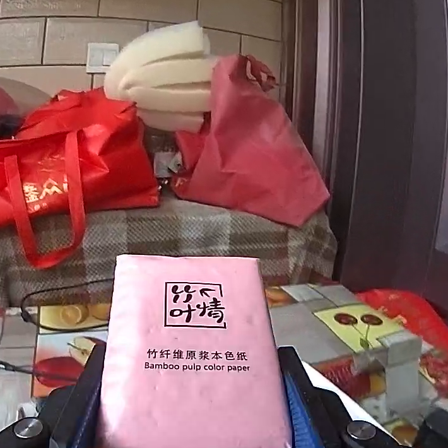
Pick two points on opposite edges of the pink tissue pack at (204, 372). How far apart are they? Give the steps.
Actual span ~ 4.7 cm
Edge pixels: (102, 370), (282, 374)
Span in the image = sqrt((282 - 102)**2 + (374 - 370)**2) = 180 px
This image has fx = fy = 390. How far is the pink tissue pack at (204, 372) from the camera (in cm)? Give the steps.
Depth = focal length * actual span / span in the image = 390 * 4.7 / 180 = 10.2 cm
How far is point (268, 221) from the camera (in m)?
0.740
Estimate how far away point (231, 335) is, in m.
0.105
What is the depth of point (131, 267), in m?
0.122
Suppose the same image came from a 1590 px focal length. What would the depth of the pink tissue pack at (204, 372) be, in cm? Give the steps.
Depth = focal length * actual span / span in the image = 1590 * 4.7 / 180 = 41.5 cm
